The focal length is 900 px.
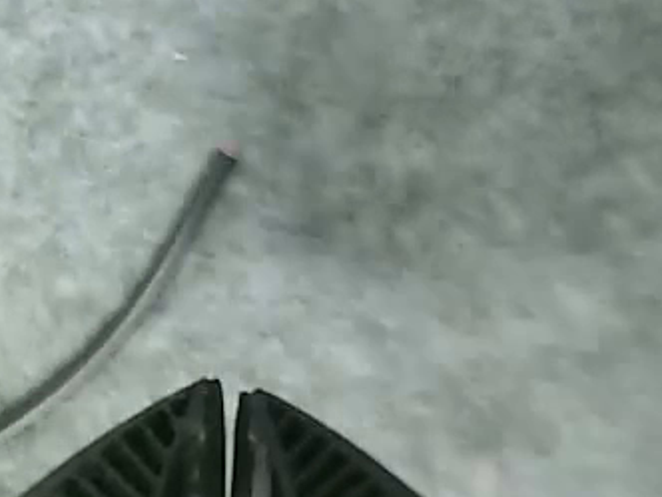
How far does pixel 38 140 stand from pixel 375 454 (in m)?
0.08

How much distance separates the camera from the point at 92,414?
0.537 feet

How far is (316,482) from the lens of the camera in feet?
0.36

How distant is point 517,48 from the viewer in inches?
5.63

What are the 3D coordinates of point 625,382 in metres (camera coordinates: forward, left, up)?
(0.151, -0.048, -0.022)

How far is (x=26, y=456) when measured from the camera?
167 mm

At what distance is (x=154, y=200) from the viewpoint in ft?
0.51

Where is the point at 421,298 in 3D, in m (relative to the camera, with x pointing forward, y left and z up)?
(0.153, -0.015, -0.008)

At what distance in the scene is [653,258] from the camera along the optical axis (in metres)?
0.15

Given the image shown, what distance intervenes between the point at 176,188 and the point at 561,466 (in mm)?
80

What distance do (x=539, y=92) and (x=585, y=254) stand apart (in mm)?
27

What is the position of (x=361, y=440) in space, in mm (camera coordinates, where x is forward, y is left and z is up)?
(159, -5, -34)

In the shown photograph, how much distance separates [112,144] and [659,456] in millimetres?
105

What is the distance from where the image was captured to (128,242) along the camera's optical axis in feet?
0.52

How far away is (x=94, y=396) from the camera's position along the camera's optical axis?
0.535ft

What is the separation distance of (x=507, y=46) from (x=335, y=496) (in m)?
0.08

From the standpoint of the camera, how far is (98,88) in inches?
6.00

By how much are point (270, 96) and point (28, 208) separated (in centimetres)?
4.8
